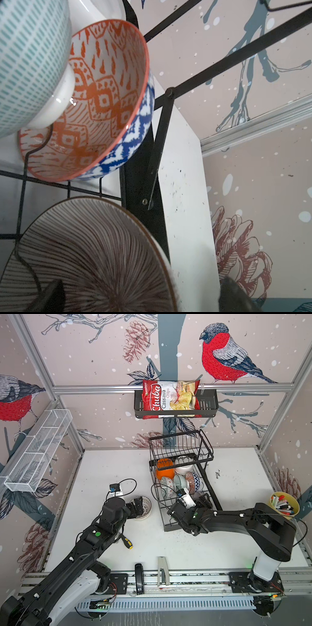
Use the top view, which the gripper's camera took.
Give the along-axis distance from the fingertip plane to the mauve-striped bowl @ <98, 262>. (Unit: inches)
approximately 1.4 in
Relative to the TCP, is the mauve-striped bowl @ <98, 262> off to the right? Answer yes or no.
no
